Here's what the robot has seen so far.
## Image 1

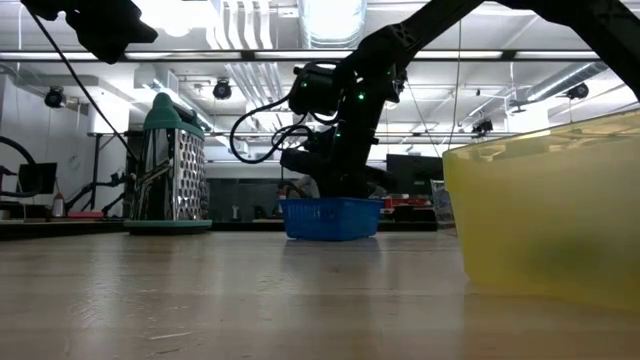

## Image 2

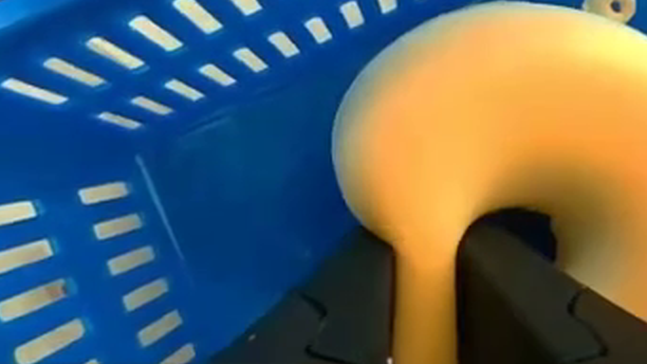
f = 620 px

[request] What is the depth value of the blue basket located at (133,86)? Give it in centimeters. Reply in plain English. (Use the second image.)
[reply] The depth of the blue basket located at (133,86) is 10.8 cm.
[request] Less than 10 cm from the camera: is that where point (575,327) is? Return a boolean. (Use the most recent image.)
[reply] true
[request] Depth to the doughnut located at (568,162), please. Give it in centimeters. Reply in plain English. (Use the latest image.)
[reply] Along the camera's viewing axis, the doughnut located at (568,162) is 9.6 cm out.
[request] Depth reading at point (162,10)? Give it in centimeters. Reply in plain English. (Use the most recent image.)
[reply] From where the picture was taken, point (162,10) is about 8.5 cm away.
